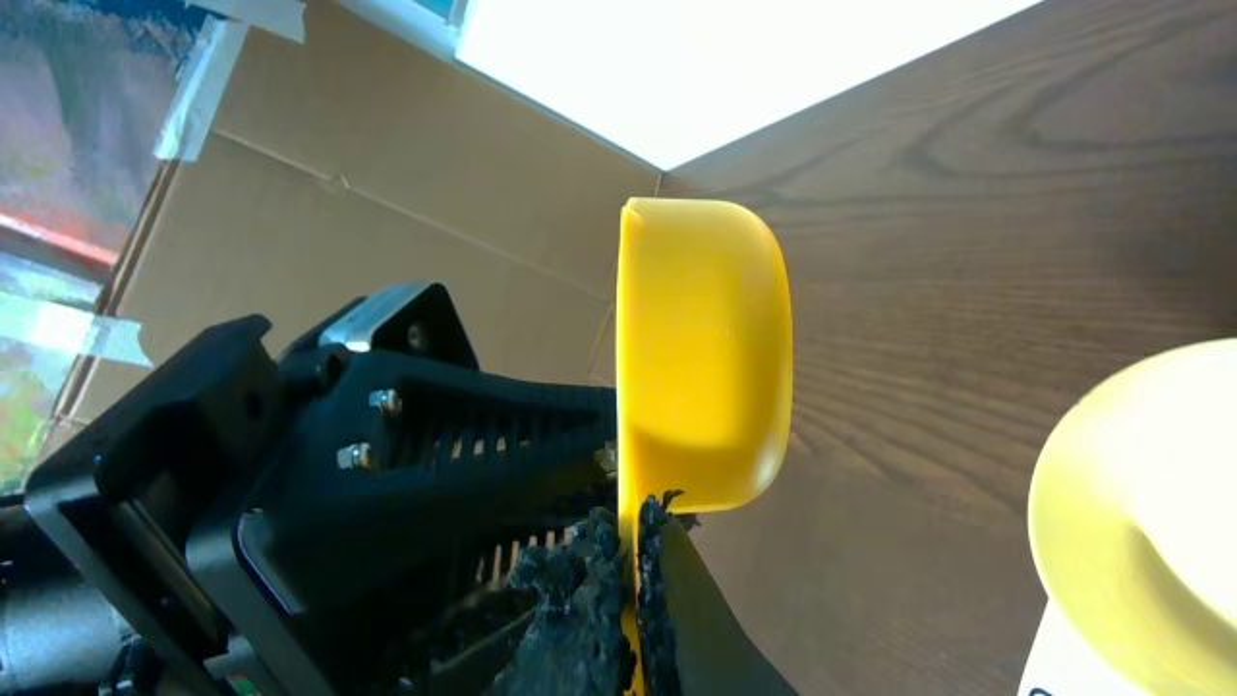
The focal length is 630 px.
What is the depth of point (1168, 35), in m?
0.346
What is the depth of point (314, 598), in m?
0.110
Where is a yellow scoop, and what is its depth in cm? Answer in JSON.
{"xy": [702, 325], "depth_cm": 10.4}
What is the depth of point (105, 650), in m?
0.124
